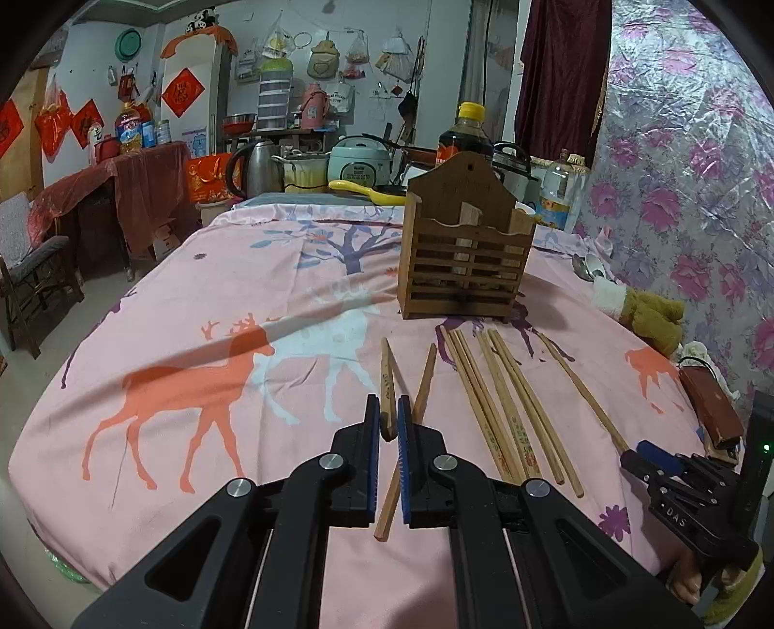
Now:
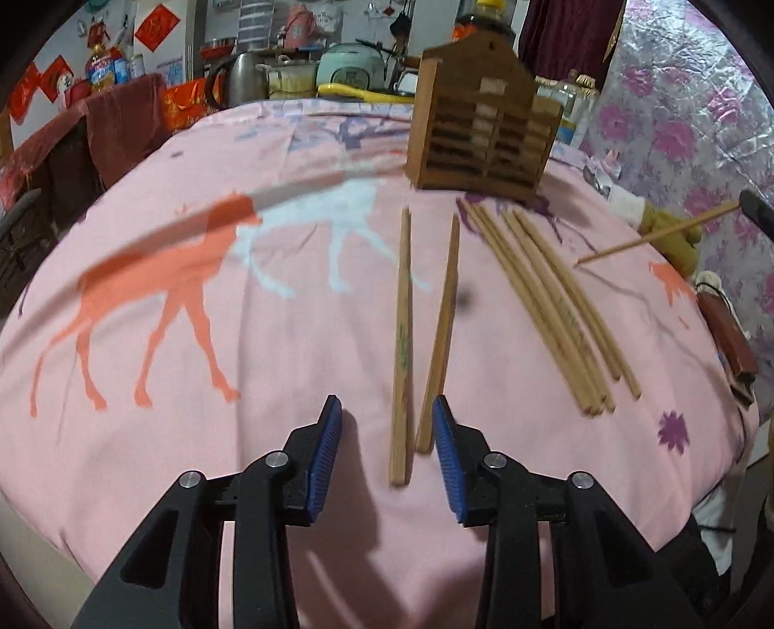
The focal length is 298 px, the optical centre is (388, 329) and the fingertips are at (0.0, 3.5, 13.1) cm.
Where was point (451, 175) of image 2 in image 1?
[433, 304]
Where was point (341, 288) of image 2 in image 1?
[333, 419]
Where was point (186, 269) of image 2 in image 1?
[215, 390]
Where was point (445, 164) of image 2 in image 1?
[428, 294]
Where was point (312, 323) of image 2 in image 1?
[310, 445]
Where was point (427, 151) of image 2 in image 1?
[410, 284]
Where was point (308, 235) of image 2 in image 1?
[310, 369]
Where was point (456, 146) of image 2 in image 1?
[436, 277]
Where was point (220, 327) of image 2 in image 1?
[243, 442]
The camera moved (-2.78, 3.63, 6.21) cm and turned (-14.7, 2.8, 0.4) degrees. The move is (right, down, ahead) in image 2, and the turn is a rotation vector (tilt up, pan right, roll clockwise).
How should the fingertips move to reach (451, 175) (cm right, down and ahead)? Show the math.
In image 1: (433, 304)
Lens distortion: too large to triangulate
Depth ~ 26.4 cm
Right of the camera ~ 6.2 cm
Down from the camera ~ -15.3 cm
Offset = (right, down, depth) - fingertips = (6.2, -15.3, 26.4) - (0.0, 3.5, 13.1) = (6.2, -18.8, 13.3) cm
Between the fingers? no
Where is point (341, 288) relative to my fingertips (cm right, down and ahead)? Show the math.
In image 1: (333, 419)
Lens distortion: too large to triangulate
Depth ~ 17.5 cm
Right of the camera = (x - centre x) * depth / focal length = (341 - 388) * 17.5 / 298 = -2.8 cm
Down from the camera = (y - centre y) * depth / focal length = (288 - 329) * 17.5 / 298 = -2.4 cm
Offset = (right, down, depth) - fingertips = (-2.8, -2.4, 17.5) - (0.0, 3.5, 13.1) = (-2.8, -5.9, 4.4) cm
Between the fingers? no
